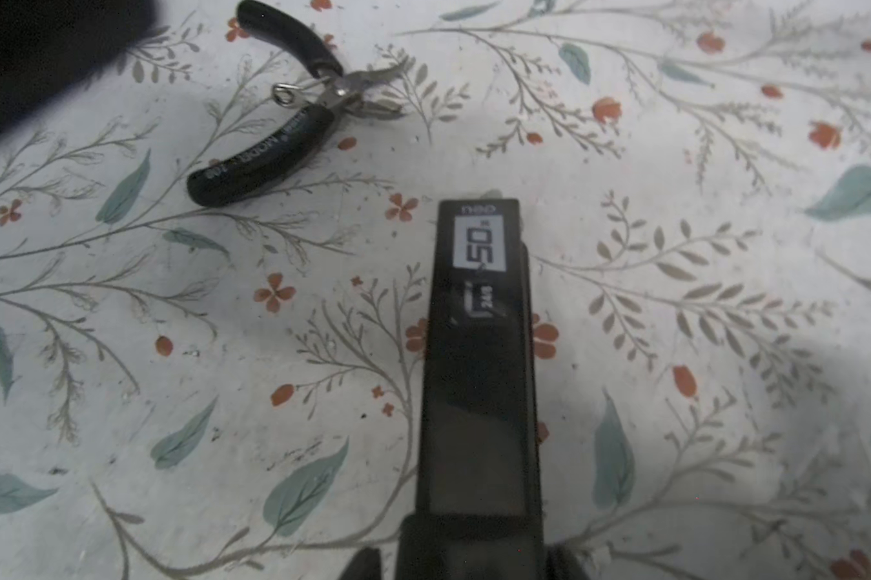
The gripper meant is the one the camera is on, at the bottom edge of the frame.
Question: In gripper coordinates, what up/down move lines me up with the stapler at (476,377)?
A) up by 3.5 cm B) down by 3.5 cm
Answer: A) up by 3.5 cm

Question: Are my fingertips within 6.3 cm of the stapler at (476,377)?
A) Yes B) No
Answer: A) Yes

